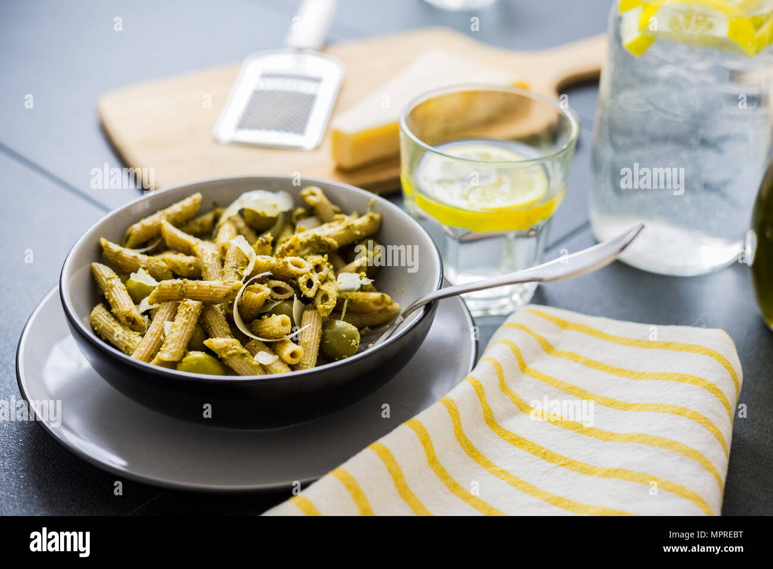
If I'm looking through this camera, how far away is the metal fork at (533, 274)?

Approx. 547 millimetres.

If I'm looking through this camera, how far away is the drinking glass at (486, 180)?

Approx. 609 millimetres.

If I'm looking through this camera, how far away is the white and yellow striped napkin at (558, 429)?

Approx. 512 millimetres.

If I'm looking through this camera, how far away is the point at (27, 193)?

Approx. 724 millimetres.

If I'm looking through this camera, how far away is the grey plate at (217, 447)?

Approx. 504 millimetres.

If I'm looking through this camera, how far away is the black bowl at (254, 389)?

Approx. 484 millimetres.

